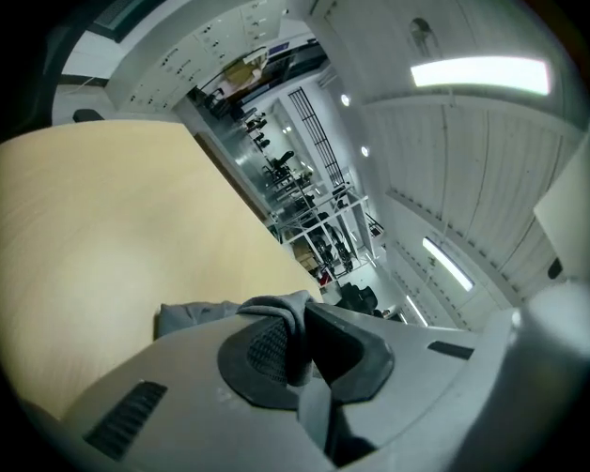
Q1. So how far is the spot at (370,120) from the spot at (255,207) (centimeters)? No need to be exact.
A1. 267 cm.

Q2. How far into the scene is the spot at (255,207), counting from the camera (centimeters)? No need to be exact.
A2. 242 cm.

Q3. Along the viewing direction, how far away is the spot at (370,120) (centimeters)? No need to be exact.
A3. 197 cm.

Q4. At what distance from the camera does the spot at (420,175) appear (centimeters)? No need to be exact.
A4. 180 cm.

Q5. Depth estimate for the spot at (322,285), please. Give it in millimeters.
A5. 3757 mm.

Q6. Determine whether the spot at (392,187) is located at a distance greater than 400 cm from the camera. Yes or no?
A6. No.

